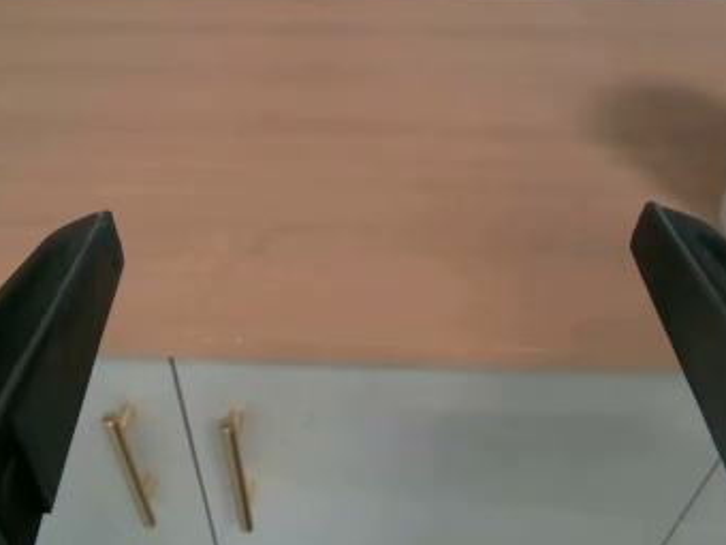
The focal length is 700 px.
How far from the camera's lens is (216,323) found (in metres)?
0.437

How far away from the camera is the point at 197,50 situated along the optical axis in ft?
2.374

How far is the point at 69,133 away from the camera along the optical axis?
59.8cm

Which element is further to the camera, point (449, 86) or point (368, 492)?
point (449, 86)

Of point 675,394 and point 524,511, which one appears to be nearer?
point 675,394

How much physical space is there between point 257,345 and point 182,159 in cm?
22.0

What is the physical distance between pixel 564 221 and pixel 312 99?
267mm

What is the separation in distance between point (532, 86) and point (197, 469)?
1.531 feet

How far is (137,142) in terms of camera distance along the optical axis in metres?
0.588

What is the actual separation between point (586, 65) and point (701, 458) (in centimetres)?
40.1

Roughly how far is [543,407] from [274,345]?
178 mm

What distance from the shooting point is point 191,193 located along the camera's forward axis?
53.6 cm

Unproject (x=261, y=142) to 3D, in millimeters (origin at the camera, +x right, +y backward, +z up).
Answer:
(-89, -592, 113)

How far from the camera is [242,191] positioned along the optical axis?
1.772 ft

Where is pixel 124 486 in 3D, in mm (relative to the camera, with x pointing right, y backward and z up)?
(-191, -544, -170)

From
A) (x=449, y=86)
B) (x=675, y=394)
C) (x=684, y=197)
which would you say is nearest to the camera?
(x=675, y=394)

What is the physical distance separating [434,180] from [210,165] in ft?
0.605

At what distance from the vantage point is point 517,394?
44.0 cm

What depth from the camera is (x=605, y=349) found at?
431mm

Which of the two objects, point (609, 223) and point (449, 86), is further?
point (449, 86)

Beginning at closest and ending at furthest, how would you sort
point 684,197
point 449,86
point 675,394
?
point 675,394 < point 684,197 < point 449,86

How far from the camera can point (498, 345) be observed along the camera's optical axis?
1.415 feet

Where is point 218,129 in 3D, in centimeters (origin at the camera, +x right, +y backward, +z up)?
(-12.9, -60.5, 12.8)
